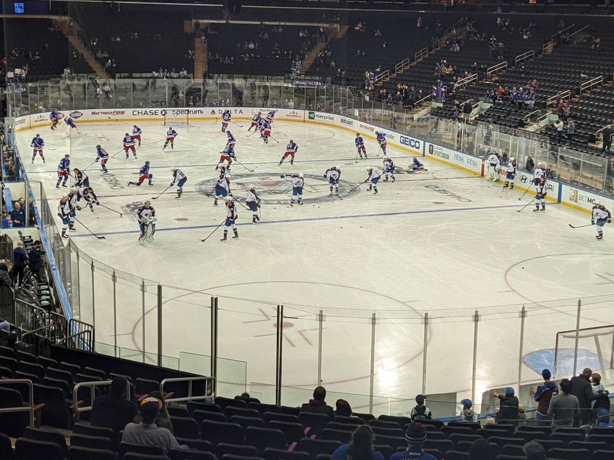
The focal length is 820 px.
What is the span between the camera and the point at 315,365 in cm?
1252

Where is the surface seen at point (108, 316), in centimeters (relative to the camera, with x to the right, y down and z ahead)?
(-298, 128, 1263)

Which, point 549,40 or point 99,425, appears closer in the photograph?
point 99,425

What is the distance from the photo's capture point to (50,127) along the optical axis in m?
39.1

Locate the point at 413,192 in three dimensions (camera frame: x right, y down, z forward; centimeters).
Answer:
(360, -128, 2763)

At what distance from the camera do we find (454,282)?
17.9 meters

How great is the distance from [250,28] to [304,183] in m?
25.4

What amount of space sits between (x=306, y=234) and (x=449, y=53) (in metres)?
23.9

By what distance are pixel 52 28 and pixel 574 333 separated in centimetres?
4142

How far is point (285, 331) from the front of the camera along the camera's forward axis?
1219cm

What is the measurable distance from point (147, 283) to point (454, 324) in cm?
439

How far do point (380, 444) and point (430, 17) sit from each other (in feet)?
130

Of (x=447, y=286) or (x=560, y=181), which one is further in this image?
(x=560, y=181)

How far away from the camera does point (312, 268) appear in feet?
61.3

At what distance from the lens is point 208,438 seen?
27.1 ft

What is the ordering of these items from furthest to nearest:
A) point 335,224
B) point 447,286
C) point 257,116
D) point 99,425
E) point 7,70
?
point 257,116, point 7,70, point 335,224, point 447,286, point 99,425

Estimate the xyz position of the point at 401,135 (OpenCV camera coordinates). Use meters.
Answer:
(4.18, -4.18, 36.16)

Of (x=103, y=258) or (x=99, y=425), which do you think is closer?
(x=99, y=425)

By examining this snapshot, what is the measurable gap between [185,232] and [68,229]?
296cm

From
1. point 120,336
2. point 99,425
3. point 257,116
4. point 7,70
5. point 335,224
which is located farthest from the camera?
point 257,116

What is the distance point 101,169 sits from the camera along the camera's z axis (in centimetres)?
3001

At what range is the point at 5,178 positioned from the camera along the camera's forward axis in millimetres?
22826

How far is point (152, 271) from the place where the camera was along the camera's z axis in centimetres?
1834
